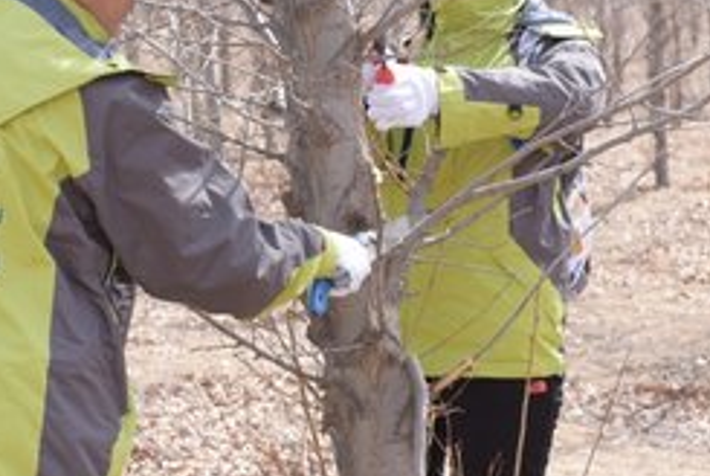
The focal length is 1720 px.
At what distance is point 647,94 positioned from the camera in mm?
2551

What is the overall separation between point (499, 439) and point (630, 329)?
8.38m

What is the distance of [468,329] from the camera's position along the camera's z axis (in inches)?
128

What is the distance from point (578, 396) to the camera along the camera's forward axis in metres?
9.49

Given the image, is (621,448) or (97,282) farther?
(621,448)

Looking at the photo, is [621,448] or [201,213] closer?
[201,213]

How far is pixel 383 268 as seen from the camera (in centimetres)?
266

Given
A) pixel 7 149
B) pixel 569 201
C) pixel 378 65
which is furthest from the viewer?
pixel 569 201

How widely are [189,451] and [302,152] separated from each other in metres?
5.04

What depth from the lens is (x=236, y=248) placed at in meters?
2.27

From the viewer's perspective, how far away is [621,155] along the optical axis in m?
21.9

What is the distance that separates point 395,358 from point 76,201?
70 centimetres

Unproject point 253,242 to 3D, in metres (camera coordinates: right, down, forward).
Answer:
(-0.13, 0.01, 2.29)

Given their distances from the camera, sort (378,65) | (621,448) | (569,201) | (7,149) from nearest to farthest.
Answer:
(7,149)
(378,65)
(569,201)
(621,448)

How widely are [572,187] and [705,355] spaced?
24.8ft

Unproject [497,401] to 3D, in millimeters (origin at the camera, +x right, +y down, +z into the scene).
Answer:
(271, 312, 3271)

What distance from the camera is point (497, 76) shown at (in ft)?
9.81

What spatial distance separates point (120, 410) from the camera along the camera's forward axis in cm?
238

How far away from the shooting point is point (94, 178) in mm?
2225

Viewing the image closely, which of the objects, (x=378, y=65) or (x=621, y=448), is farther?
(x=621, y=448)

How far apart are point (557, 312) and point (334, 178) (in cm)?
80

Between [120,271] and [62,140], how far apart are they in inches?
10.0

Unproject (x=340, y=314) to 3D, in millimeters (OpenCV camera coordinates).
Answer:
(-23, 121, 2719)
